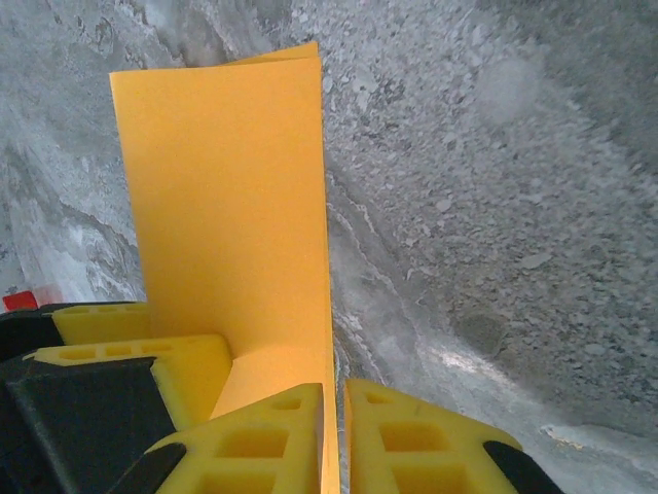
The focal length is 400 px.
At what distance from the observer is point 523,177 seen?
80mm

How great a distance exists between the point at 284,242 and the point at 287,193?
0.64 inches

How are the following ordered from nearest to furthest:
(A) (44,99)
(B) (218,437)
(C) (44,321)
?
(B) (218,437) → (C) (44,321) → (A) (44,99)

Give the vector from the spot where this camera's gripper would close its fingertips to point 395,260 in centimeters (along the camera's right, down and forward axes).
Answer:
(1.6, -3.2, 1.4)

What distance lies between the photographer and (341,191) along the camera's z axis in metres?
0.114

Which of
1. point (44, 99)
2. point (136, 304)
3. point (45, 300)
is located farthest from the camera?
point (45, 300)

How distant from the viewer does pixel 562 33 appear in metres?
0.070

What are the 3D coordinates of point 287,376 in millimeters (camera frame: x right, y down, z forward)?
(-16, 47, 147)

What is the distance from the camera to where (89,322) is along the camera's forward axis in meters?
0.172

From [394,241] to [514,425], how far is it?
53 mm

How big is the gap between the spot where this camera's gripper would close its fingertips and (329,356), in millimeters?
42

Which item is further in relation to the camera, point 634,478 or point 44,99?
point 44,99

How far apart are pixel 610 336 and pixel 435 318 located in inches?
1.49

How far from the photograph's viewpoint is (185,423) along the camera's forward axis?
0.131m

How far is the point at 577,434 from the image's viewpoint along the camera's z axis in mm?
86

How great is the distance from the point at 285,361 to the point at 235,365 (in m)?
0.026

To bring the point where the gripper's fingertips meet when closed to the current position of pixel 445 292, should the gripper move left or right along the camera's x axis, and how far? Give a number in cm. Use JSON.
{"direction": "right", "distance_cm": 2.7}

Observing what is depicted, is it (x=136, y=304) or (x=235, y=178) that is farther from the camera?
(x=136, y=304)

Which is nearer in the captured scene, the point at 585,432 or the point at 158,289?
the point at 585,432

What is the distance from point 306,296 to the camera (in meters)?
0.133

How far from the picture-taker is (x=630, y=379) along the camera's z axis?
76 millimetres

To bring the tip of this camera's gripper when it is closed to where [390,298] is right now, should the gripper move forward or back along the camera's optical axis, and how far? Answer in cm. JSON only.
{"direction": "forward", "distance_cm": 1.8}

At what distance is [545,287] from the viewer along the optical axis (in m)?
0.083

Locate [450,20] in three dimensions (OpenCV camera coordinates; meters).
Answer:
(0.025, -0.047, 0.082)

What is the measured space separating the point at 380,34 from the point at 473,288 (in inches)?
2.49

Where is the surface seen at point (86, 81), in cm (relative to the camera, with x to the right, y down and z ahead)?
(-13.5, -9.2, 22.1)

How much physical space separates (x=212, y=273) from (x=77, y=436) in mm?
65
